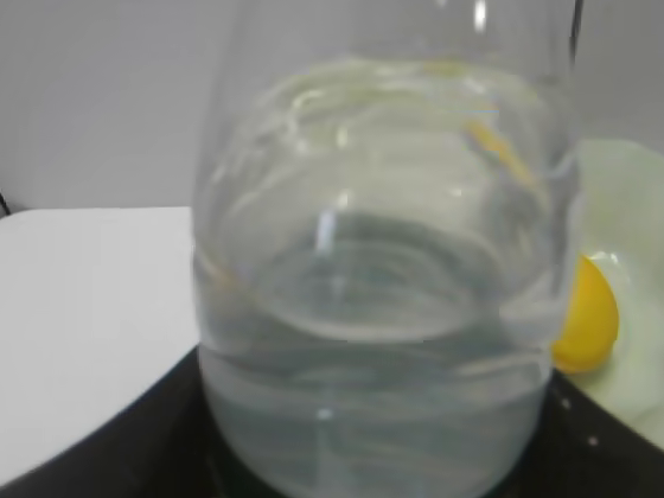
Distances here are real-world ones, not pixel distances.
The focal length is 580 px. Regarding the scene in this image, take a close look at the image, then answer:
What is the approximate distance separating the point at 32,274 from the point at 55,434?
4.80 inches

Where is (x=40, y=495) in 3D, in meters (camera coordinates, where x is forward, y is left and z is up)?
(0.069, 0.033, -0.028)

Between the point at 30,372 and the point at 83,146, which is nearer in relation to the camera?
the point at 30,372

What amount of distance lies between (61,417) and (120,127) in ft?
0.60

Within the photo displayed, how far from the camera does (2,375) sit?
0.957 ft

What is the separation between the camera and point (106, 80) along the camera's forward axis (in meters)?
0.35

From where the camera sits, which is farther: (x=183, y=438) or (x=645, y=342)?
(x=645, y=342)

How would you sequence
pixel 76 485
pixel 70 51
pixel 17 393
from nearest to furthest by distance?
pixel 76 485
pixel 17 393
pixel 70 51

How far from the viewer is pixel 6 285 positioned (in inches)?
13.56

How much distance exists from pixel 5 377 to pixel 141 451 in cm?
25.1

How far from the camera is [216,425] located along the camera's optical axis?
0.11 m

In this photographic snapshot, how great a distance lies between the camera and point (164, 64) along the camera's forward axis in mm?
348

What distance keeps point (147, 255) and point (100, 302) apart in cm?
4.6

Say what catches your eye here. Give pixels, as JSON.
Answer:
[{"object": "mango", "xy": [587, 318]}, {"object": "plate", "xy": [662, 247]}, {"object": "water bottle", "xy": [383, 294]}]

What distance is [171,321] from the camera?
32.5 centimetres

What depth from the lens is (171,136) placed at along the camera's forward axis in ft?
1.24

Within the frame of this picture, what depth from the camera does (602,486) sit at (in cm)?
7.1

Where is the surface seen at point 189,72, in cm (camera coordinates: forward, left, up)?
(35.2, 8.6, 10.6)
